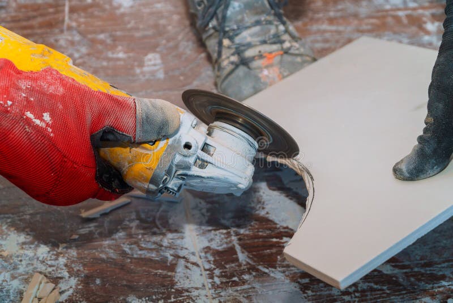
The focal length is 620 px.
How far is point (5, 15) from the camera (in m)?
0.852
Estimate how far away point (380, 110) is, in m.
0.646
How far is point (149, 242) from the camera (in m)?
0.657
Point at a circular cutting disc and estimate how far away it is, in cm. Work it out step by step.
Position in the image: (241, 121)
Edges: (184, 92), (298, 150)
Size in the image = sqrt((298 - 184)^2 + (150 - 92)^2) = 128 px
True size: about 12.3 cm
Distance = focal length * true size / size in the image = 620 * 12.3 / 128 = 59.6 cm
